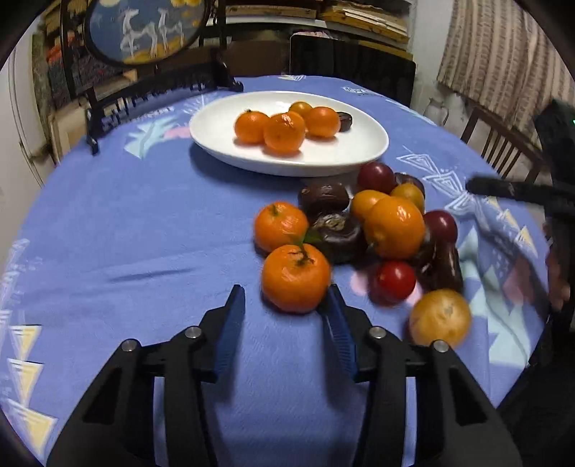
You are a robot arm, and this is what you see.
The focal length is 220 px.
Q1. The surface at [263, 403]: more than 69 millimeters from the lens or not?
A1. Yep.

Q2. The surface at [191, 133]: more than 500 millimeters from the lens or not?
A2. Nope.

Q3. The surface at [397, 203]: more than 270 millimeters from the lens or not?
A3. Nope.

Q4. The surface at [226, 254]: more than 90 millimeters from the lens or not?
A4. Yep.

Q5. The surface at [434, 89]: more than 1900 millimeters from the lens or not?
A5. Nope.

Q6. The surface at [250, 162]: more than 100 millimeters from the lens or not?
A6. Yep.

